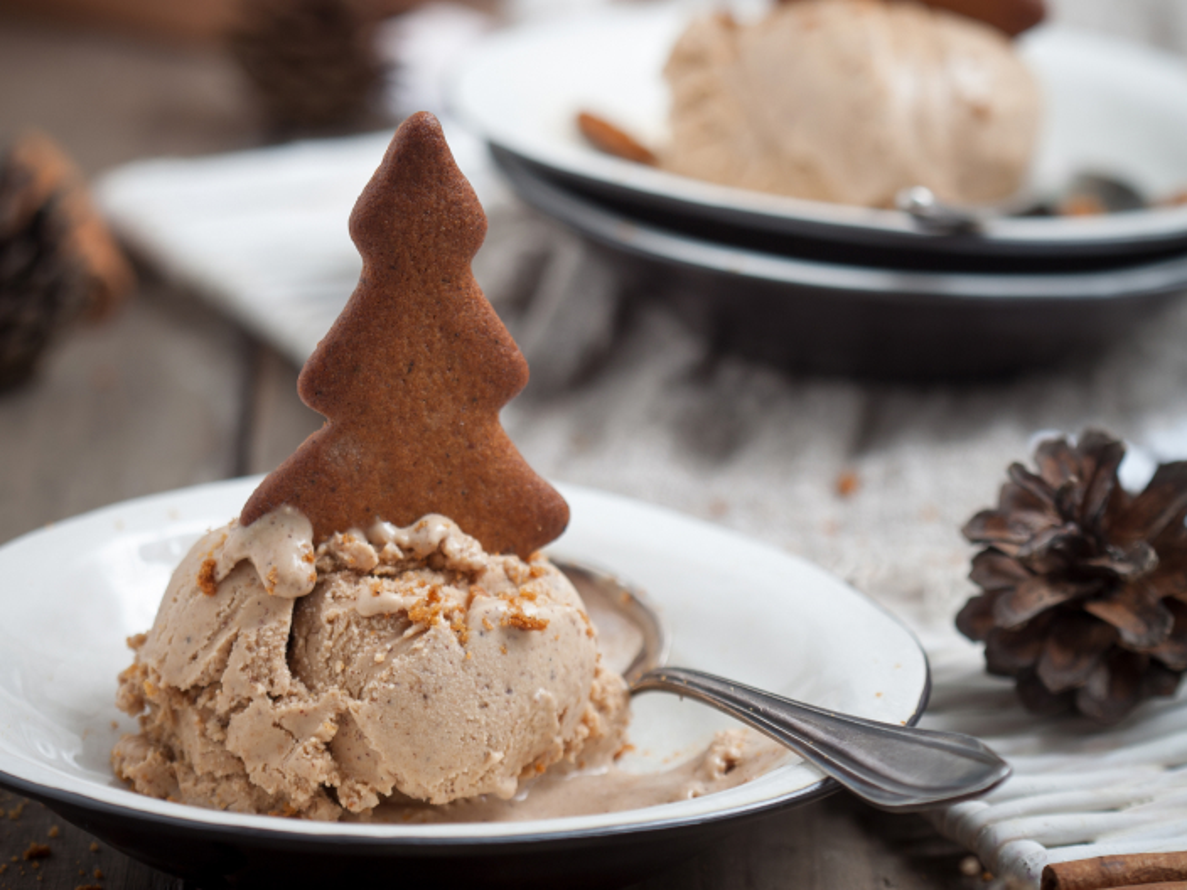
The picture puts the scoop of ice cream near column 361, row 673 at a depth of 263 millimetres.
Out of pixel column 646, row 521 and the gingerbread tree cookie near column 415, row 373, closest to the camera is the gingerbread tree cookie near column 415, row 373.
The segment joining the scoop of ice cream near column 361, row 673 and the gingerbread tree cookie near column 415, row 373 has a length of 45 millimetres.
